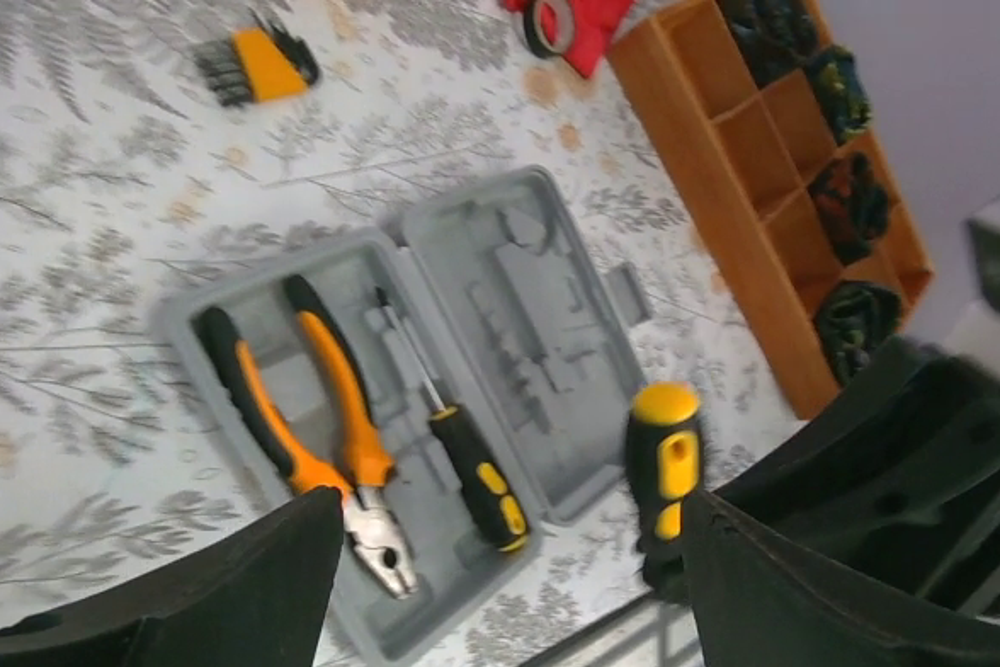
Q: How close are the fingertips to the pliers @ (375, 535), distance-wise? In inches, please.
A: I'd put it at 7.4 in.
Q: how far ahead of the gripper tips is the black-and-yellow screwdriver @ (492, 502) along its axis
In inches, please.
A: Still 4.4 in.
Q: how far till the fingertips are even with the shallow grey plastic tray @ (517, 327)
In inches, please.
A: About 8.6 in along the axis.
